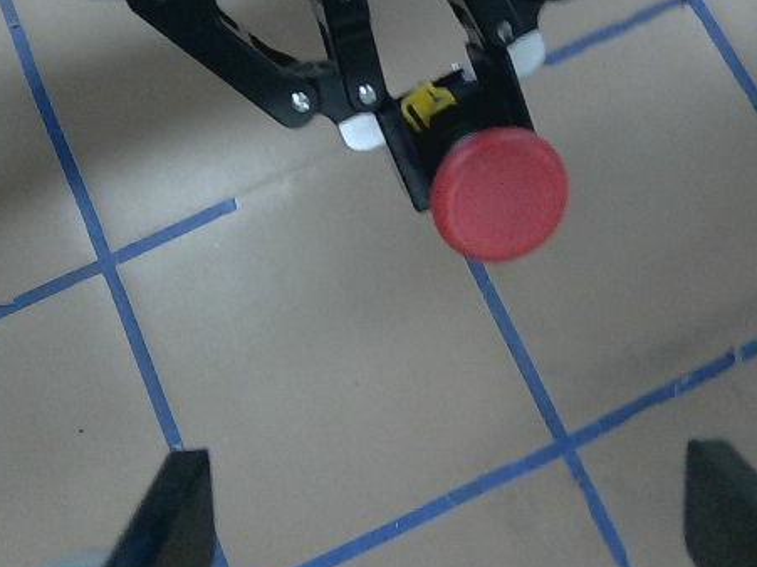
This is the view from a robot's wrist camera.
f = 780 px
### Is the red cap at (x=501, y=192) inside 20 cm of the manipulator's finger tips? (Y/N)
Y

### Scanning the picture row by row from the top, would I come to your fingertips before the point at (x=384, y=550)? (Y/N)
Y

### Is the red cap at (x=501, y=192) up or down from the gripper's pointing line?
up

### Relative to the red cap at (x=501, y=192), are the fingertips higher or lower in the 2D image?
lower

